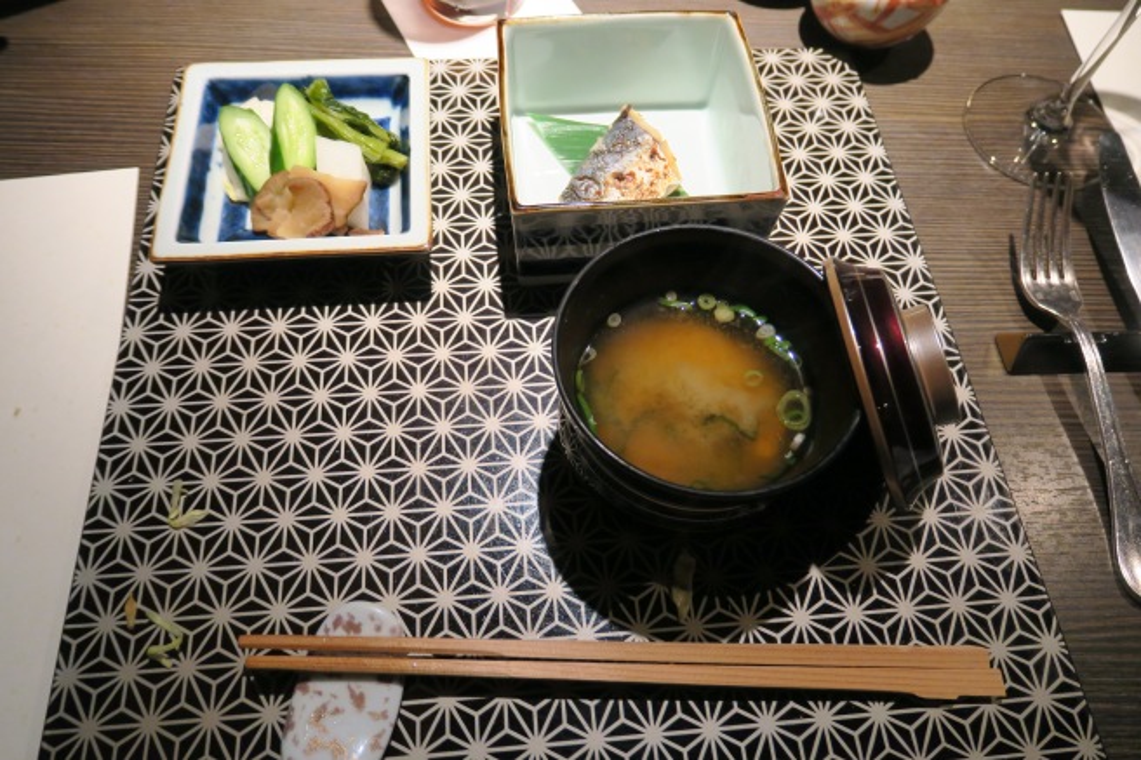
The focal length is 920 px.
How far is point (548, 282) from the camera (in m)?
0.349
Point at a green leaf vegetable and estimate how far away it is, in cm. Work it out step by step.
Pixel: (359, 133)
Opposite edges: (306, 87), (400, 171)
Span in pixels = √((400 - 306)² + (171 - 87)²) = 126 px
Actual span ≈ 4.9 cm
Depth = focal length · actual span / span in pixels = 920 · 4.9 / 126 = 35.8 cm
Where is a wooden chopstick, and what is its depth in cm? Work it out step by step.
Pixel: (651, 661)
Opposite edges: (239, 640), (1000, 677)
Span in pixels = √((1000 - 239)² + (677 - 640)²) = 762 px
Actual span ≈ 22.9 cm
Depth = focal length · actual span / span in pixels = 920 · 22.9 / 762 = 27.6 cm
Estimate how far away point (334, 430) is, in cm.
31.7
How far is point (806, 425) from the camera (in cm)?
28.9
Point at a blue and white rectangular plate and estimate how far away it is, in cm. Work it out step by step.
Pixel: (206, 169)
Opposite edges: (164, 190), (425, 131)
Span in pixels = √((425 - 164)² + (190 - 131)²) = 268 px
Actual span ≈ 10.2 cm
Depth = focal length · actual span / span in pixels = 920 · 10.2 / 268 = 35.0 cm
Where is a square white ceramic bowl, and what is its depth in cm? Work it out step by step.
Pixel: (668, 94)
Opposite edges: (501, 140), (766, 108)
Span in pixels = √((766 - 501)² + (140 - 108)²) = 267 px
Actual span ≈ 10.7 cm
Depth = focal length · actual span / span in pixels = 920 · 10.7 / 267 = 36.9 cm
